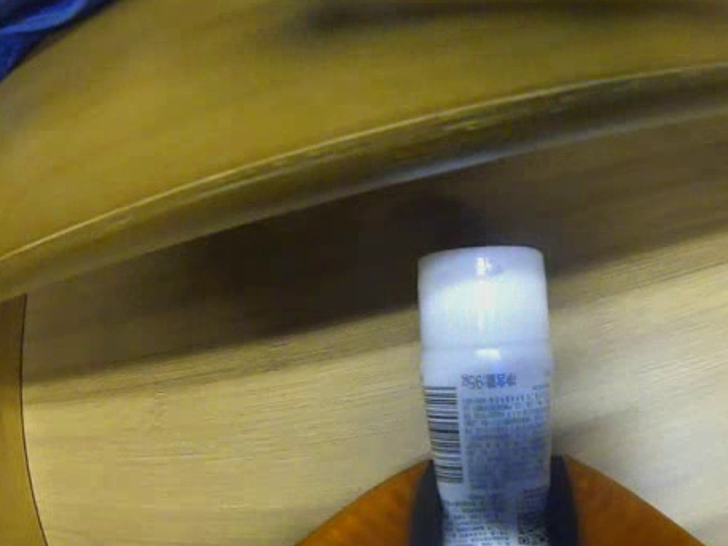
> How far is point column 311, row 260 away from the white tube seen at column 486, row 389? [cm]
It comes to 9 centimetres.
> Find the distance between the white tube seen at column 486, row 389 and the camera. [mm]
Somewhere near 104 millimetres.
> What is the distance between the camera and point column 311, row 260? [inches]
It's about 7 inches away.
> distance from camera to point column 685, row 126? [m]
About 0.15 metres.
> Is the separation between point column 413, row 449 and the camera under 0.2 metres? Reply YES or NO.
YES
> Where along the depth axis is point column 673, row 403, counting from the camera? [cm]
Close to 12 centimetres.
